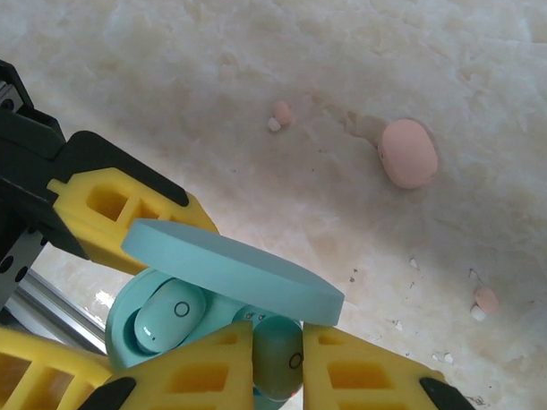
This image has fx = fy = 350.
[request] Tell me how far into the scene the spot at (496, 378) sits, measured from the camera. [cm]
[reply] Close to 28.5 centimeters.
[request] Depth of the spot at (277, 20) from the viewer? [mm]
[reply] Approximately 346 millimeters.
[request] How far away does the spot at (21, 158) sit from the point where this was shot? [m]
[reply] Maybe 0.094 meters.
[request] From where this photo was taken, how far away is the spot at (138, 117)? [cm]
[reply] 33.5 centimeters.
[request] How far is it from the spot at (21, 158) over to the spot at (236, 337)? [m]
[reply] Estimated: 0.074 meters.
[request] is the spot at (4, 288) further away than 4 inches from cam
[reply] Yes.
